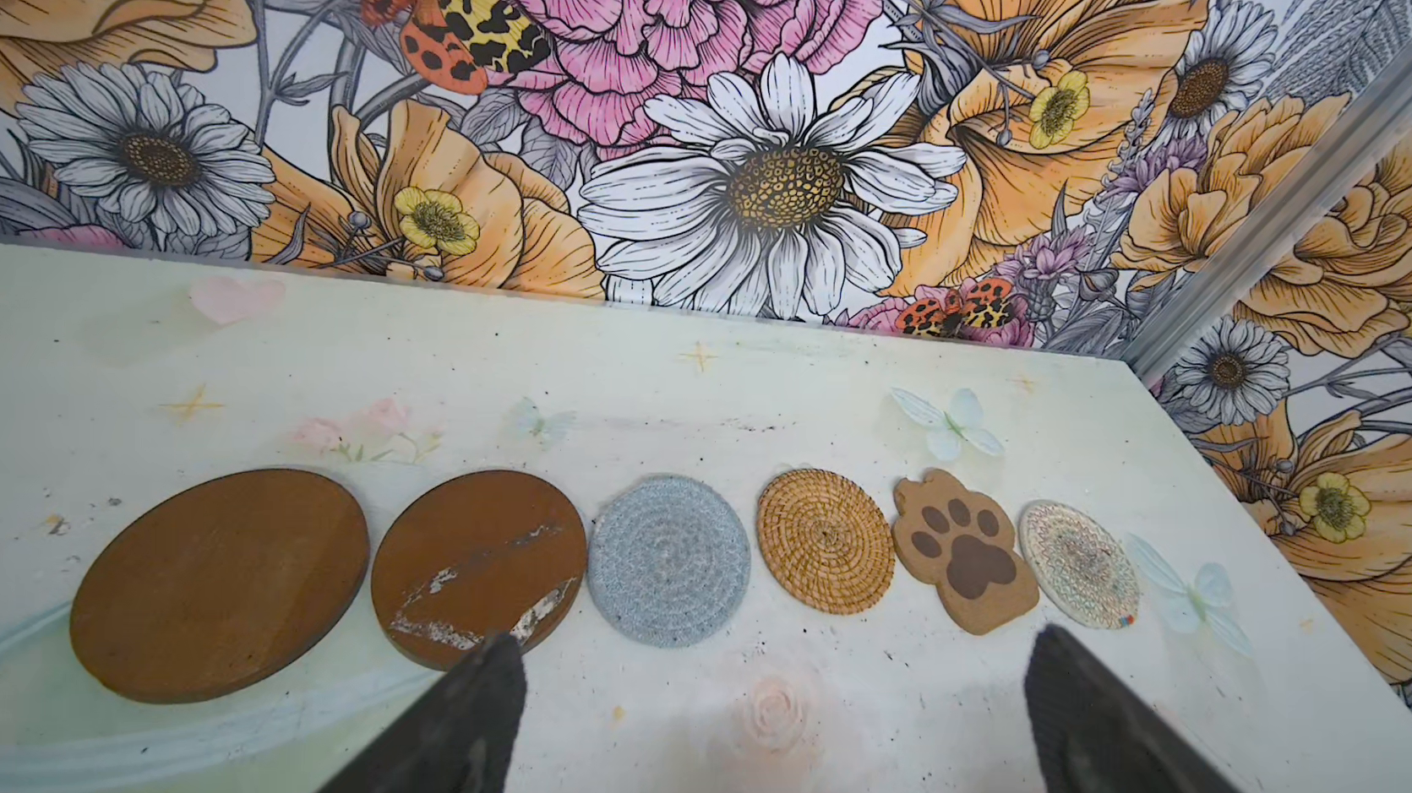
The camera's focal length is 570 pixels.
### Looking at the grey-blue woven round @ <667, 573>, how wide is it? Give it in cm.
The grey-blue woven round @ <667, 573>: about 10.3 cm.

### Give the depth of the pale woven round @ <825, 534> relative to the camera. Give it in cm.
41.6 cm or so.

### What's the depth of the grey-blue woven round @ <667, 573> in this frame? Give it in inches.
Depth: 14.0 in.

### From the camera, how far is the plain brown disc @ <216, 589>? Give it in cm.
The depth is 27.6 cm.

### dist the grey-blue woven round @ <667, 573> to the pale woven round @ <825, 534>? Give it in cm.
Around 12.0 cm.

